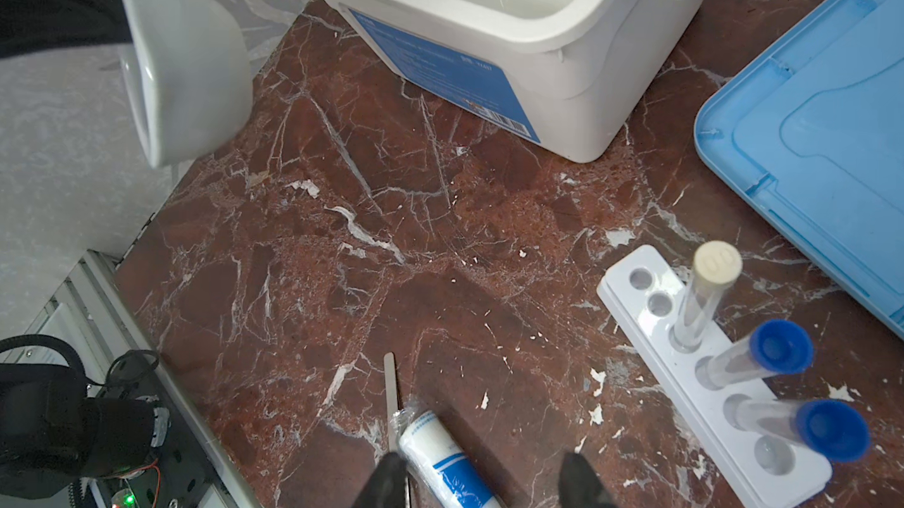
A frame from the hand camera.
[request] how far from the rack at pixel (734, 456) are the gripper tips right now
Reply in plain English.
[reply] The gap from the gripper tips to the rack at pixel (734, 456) is around 19.7cm.
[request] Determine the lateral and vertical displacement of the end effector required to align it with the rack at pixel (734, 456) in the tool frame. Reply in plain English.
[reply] The in-plane displacement from the gripper axis to the rack at pixel (734, 456) amounts to 13.7cm right and 11.3cm down.
